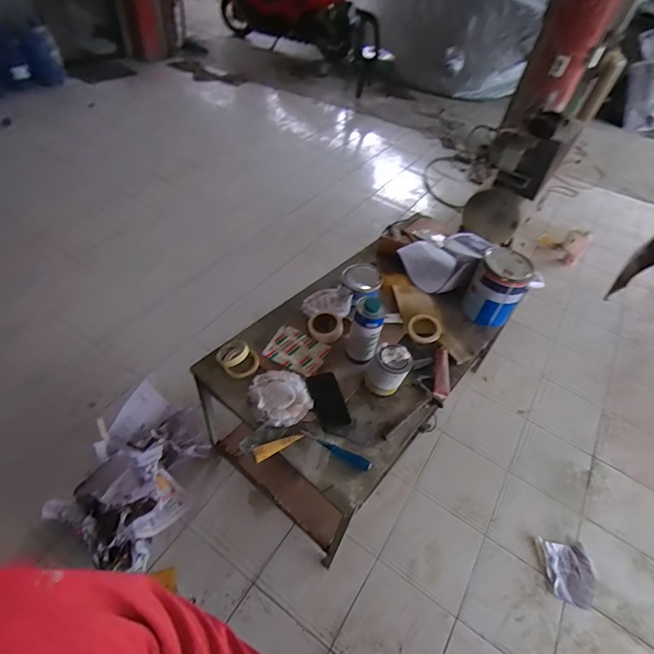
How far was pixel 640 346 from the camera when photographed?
2167 mm

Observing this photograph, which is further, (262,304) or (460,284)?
(262,304)

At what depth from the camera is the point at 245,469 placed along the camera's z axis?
1.416 m

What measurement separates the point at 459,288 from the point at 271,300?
3.699ft

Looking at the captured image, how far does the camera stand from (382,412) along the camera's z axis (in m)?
1.089

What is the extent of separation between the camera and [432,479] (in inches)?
63.01

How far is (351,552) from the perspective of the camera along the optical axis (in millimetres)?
1391

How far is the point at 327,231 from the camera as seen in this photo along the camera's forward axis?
103.46 inches

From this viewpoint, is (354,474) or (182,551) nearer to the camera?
(354,474)

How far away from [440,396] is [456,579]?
732 mm

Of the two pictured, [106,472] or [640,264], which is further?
[640,264]

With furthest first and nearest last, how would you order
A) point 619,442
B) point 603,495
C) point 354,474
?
point 619,442 > point 603,495 > point 354,474

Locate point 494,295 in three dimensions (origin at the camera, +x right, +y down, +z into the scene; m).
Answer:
(0.531, -0.101, 1.270)

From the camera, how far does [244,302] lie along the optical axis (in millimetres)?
2171

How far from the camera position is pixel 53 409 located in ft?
5.330

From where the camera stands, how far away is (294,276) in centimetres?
232.8

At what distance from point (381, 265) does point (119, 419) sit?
1152mm

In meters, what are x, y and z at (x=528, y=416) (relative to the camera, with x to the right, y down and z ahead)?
(0.925, 0.413, 1.845)

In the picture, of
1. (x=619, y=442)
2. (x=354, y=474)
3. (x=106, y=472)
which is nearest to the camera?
(x=354, y=474)

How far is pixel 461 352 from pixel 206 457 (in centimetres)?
101.9

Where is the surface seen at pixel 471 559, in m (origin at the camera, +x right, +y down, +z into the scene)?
(0.516, 0.831, 1.432)

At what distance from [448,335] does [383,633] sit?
967 millimetres

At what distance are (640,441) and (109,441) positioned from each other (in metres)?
2.233
